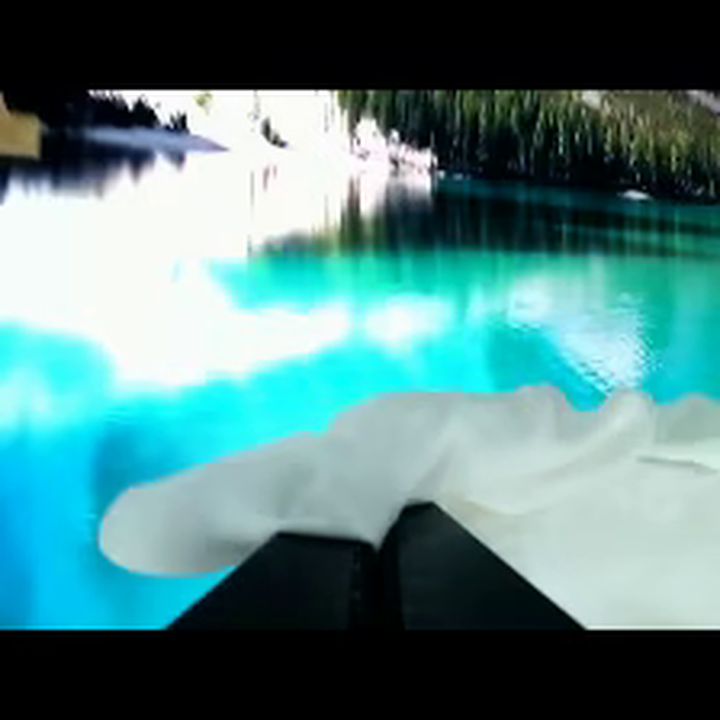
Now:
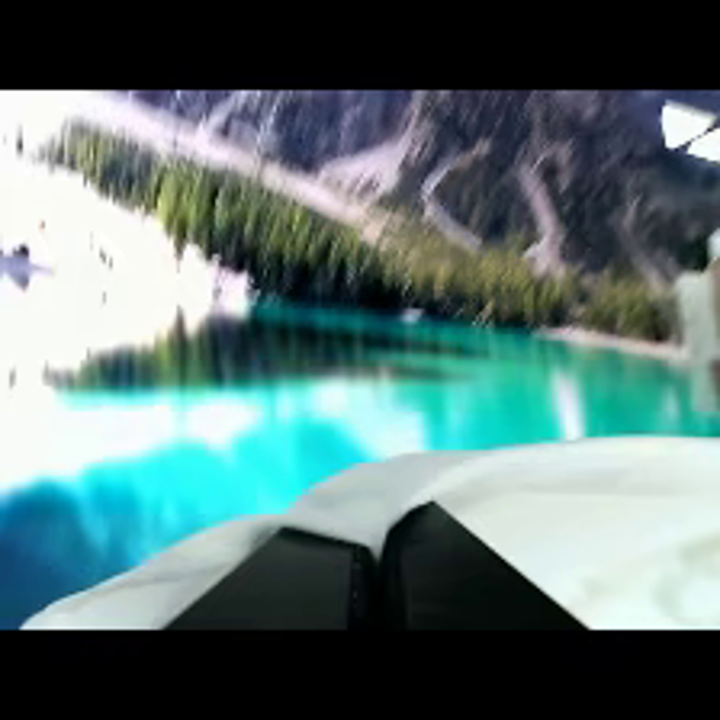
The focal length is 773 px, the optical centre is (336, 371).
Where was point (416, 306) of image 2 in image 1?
[642, 182]
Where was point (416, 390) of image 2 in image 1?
[639, 284]
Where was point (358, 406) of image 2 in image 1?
[568, 302]
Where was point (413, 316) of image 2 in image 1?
[639, 196]
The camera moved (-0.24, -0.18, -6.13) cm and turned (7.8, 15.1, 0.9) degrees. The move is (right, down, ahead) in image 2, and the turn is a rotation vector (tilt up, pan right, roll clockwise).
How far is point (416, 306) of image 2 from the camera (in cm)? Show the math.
Same point in image 1: (642, 182)
Lens distortion: small
Corrected for the turn = (642, 182) rotated by (-7.8, -15.1, -0.9) degrees = (418, 297)
Shift in y = 297 - 306 = -9 px, too small to triangulate
Estimated depth ~ 76.7 cm
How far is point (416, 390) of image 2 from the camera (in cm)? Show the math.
Same point in image 1: (639, 284)
Lens distortion: small
Corrected for the turn = (639, 284) rotated by (-7.8, -15.1, -0.9) degrees = (420, 389)
Shift in x = 420 - 416 = 4 px, too small to triangulate
Estimated depth ~ 73.9 cm
